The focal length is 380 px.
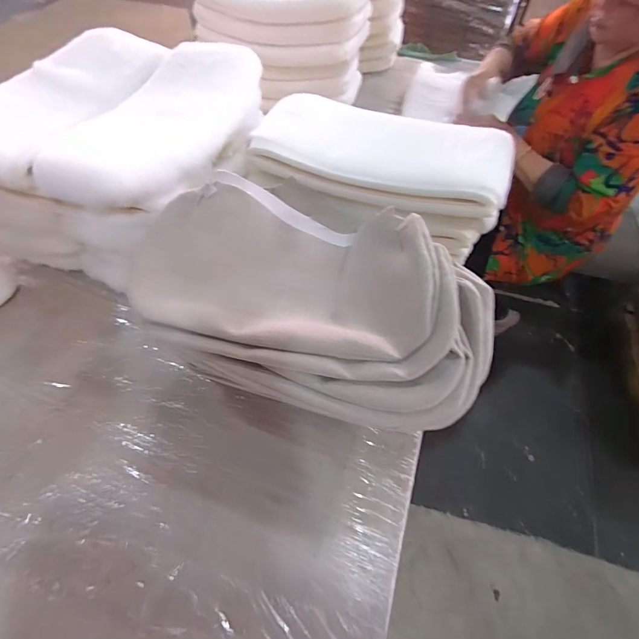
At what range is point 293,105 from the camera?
72.7 centimetres

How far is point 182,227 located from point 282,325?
0.661 feet

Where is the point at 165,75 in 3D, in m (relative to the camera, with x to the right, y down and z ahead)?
(-0.296, -0.470, 0.739)

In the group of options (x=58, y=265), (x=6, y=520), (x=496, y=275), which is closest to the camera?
(x=6, y=520)

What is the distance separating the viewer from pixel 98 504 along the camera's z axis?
55.0 cm

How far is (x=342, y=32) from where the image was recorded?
0.963m

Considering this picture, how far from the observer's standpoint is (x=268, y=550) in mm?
519

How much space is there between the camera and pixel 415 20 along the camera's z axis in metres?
1.962

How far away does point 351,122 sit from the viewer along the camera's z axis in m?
0.704

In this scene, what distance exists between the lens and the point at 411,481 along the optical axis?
0.591 m

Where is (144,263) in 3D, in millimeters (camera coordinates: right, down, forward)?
(-238, -76, 522)

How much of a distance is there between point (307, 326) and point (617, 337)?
144.6 centimetres

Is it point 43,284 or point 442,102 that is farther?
point 442,102

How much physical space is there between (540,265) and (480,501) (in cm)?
79.1

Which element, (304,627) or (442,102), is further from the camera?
(442,102)

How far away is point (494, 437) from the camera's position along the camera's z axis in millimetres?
1331

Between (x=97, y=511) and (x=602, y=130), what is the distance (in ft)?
3.921

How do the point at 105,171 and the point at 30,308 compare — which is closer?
the point at 105,171

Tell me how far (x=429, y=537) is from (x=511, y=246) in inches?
35.37

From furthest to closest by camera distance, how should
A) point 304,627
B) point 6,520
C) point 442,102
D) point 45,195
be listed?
1. point 442,102
2. point 45,195
3. point 6,520
4. point 304,627

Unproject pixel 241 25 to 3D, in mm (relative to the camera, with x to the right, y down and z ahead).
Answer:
(-205, -770, 1006)

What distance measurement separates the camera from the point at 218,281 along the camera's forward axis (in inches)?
20.83

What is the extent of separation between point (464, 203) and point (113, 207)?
1.838 feet
